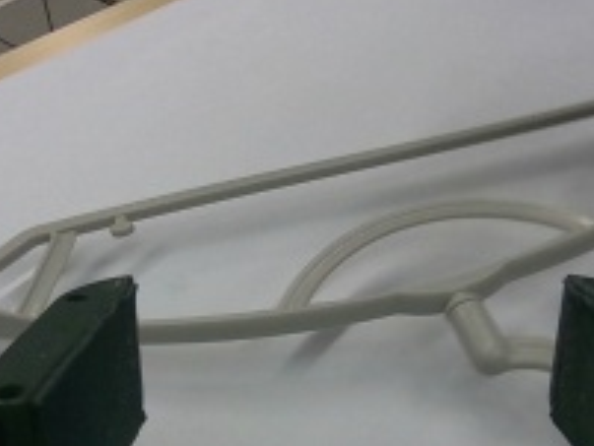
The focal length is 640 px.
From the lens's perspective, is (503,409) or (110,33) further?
(110,33)

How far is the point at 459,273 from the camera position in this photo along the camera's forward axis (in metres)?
0.265

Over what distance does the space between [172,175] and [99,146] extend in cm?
6.1

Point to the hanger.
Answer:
(308, 308)

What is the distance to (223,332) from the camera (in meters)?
0.243

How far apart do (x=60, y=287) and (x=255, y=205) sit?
0.321ft

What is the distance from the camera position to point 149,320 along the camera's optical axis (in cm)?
24.8

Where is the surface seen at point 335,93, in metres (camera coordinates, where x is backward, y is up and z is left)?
(-0.395, 0.078, -0.023)

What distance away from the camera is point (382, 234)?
0.945 ft

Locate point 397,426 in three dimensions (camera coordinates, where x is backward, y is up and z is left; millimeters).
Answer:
(-211, -68, -34)

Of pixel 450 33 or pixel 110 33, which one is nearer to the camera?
pixel 450 33

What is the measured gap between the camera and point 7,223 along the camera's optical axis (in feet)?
1.056

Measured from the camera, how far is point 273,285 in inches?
10.64

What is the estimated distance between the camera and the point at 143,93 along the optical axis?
41.9 centimetres

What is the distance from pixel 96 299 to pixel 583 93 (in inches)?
13.67

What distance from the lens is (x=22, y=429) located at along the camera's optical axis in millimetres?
66

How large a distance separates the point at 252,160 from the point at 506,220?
0.442 ft
